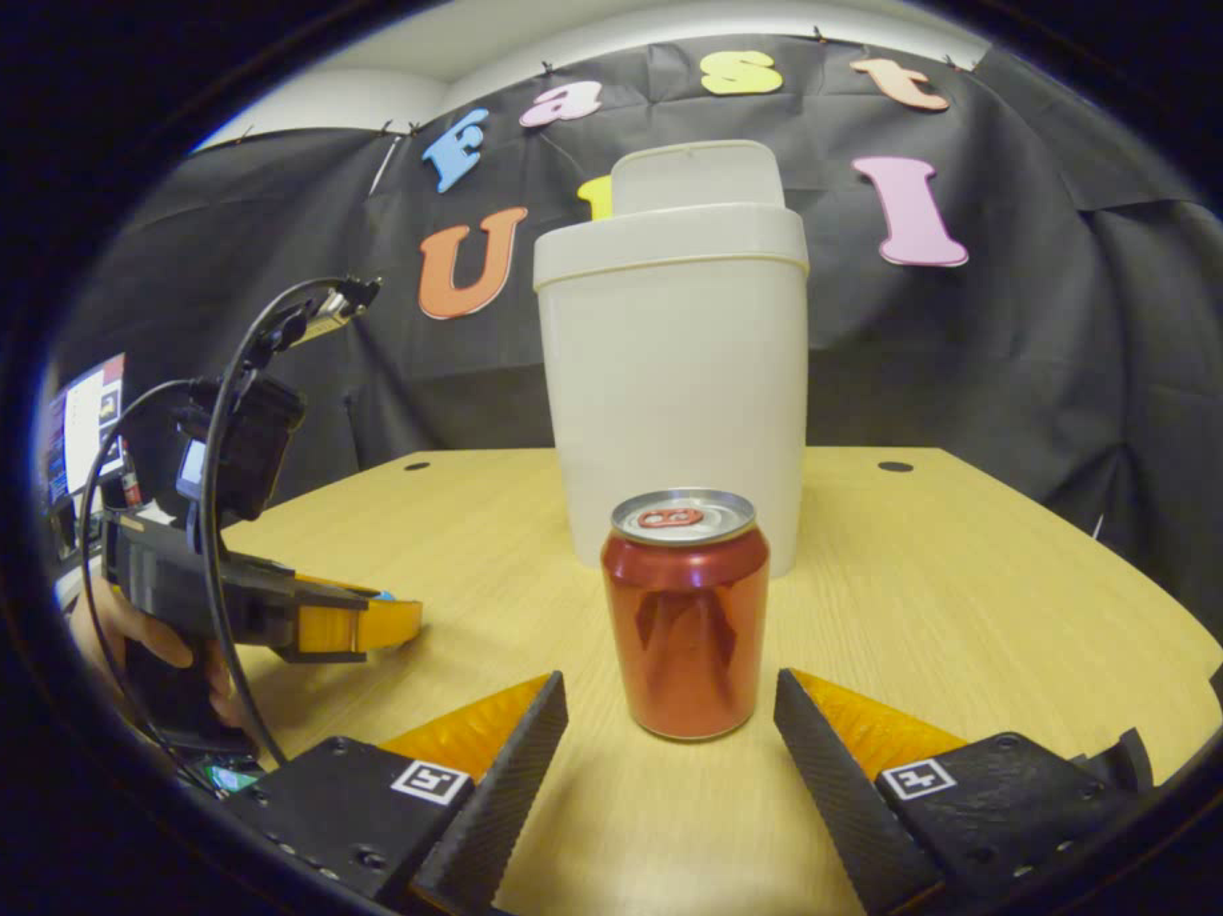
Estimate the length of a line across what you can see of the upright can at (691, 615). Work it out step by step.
True size ≈ 5.8 cm
Edges: (610, 615), (764, 615)
Size in the image = 764 - 610 = 154 px
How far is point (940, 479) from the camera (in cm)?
49.7
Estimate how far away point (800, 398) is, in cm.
27.1
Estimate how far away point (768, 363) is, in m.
0.252
